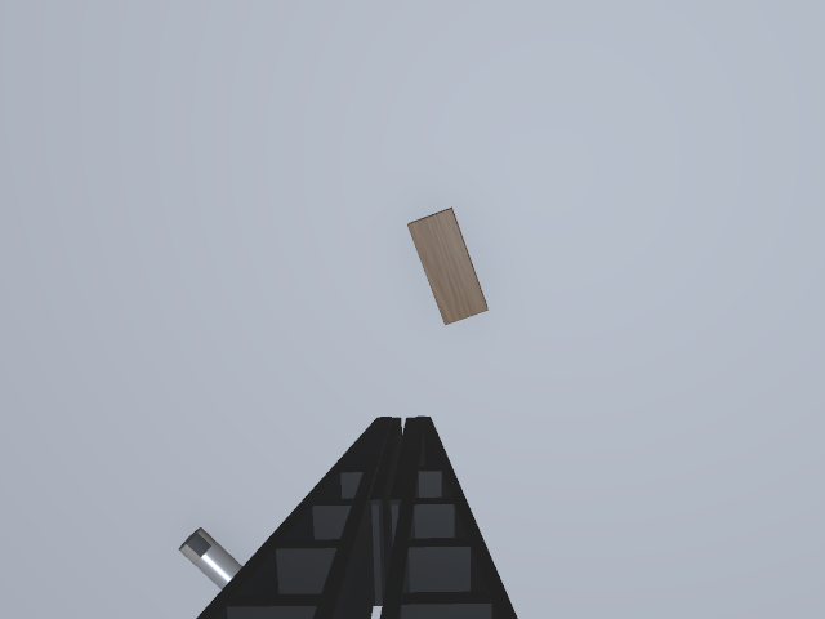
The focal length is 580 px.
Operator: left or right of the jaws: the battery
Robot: left
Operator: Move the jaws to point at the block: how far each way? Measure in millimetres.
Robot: right 6; up 7
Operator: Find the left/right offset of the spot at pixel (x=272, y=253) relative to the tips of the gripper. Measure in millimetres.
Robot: left 117
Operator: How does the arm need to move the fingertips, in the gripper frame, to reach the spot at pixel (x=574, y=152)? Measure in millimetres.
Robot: right 93; up 82; forward 300
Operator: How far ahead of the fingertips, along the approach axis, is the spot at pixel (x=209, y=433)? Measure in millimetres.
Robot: 307
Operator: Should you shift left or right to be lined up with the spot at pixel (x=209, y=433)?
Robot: left
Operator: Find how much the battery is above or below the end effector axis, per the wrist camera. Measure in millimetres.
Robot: down 215
